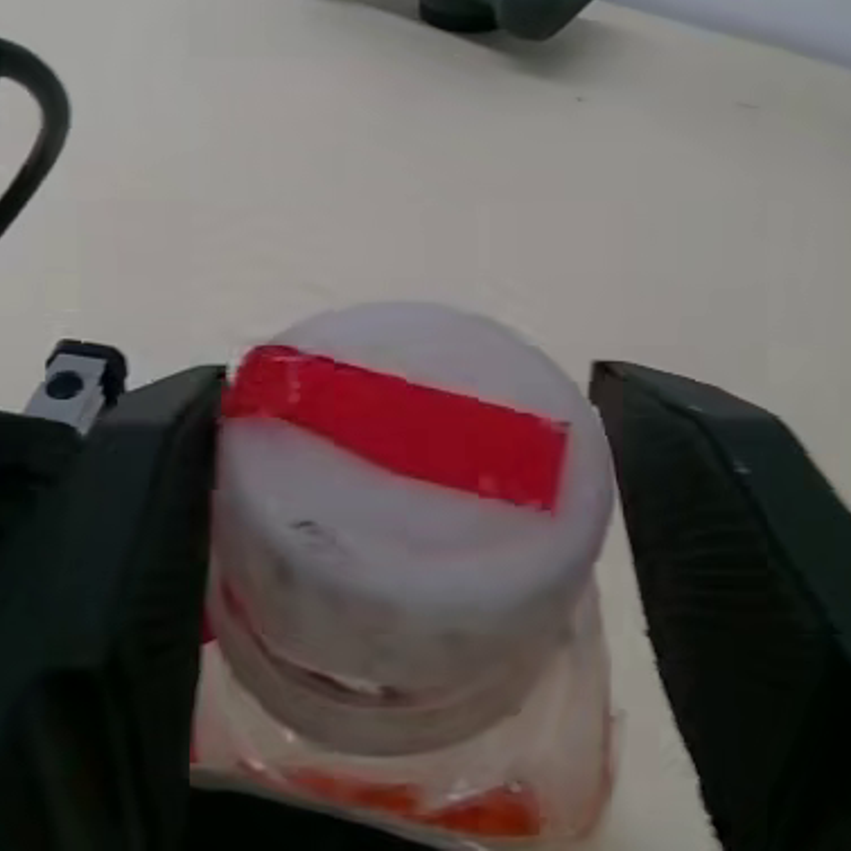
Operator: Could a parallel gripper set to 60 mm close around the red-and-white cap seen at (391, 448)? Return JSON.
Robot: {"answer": true}
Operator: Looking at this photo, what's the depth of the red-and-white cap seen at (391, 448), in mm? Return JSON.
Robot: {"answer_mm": 86}
